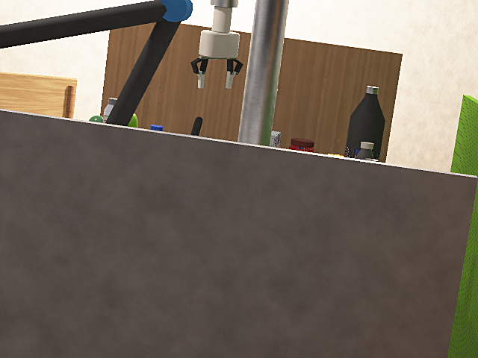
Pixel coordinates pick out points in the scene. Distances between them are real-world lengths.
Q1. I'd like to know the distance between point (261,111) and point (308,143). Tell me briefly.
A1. About 0.58 m.

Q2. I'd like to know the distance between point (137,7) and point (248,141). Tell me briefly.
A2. About 0.36 m.

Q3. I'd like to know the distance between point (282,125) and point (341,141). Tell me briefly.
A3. About 0.18 m.

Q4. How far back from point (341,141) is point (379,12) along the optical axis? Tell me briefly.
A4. It's 2.76 m deeper.

